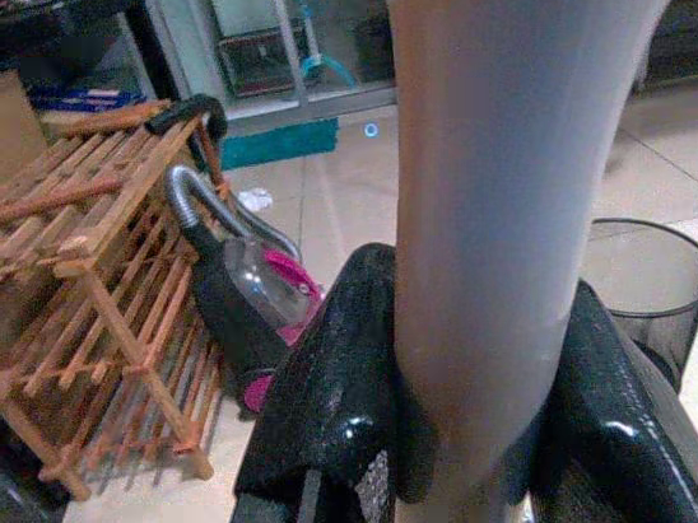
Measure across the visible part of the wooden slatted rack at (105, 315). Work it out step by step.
True size ≈ 56.1 cm
Endpoints: (93, 132), (116, 462)
Size in the image = √((116 - 93)² + (462 - 132)²) = 331 px
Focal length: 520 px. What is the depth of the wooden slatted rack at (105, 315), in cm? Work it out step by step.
Depth = focal length · true size / size in the image = 520 · 56.1 / 331 = 88.1 cm
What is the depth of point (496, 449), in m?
0.06
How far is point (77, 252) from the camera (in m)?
0.59
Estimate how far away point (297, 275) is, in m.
0.88
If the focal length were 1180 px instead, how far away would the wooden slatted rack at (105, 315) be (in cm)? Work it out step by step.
Depth = focal length · true size / size in the image = 1180 · 56.1 / 331 = 200.0 cm
